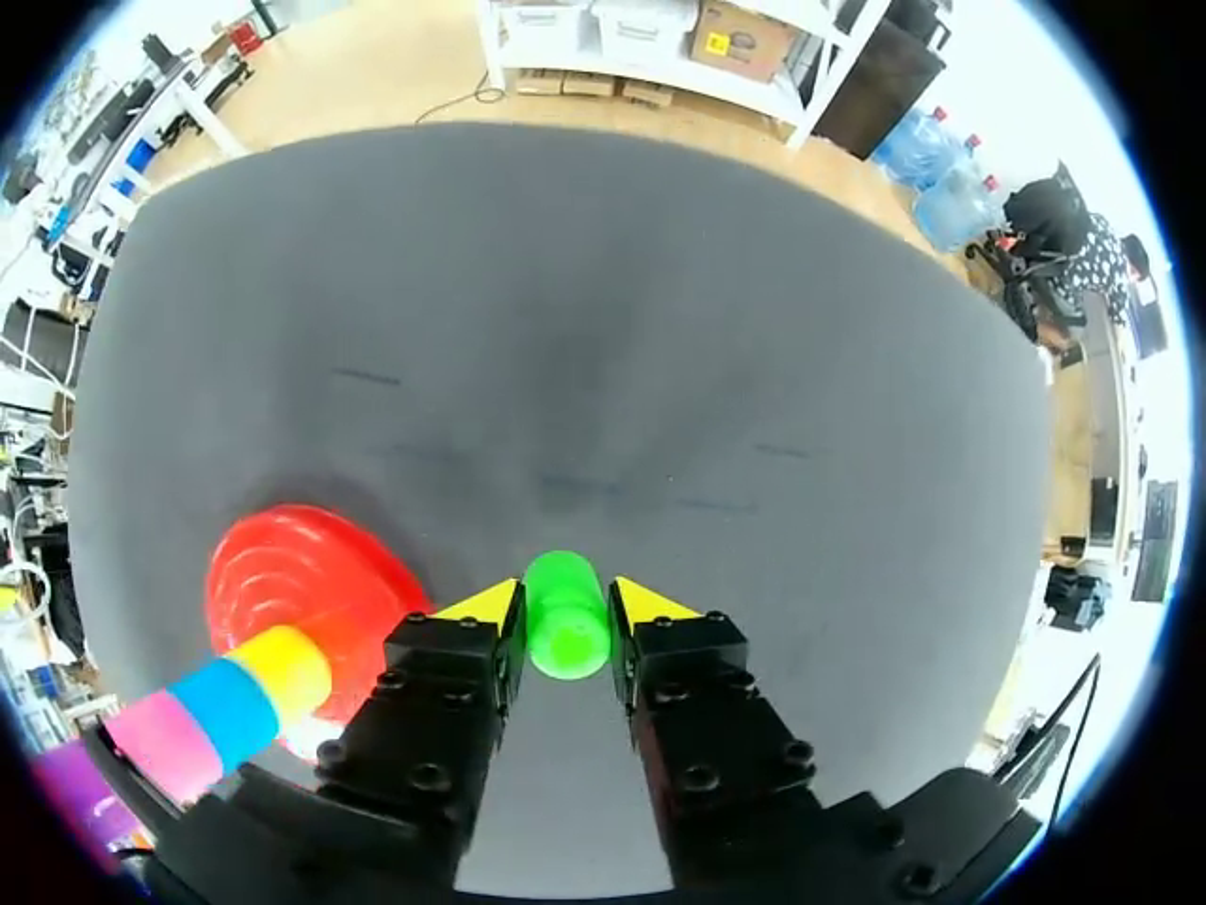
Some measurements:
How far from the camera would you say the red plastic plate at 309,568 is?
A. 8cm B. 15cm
B
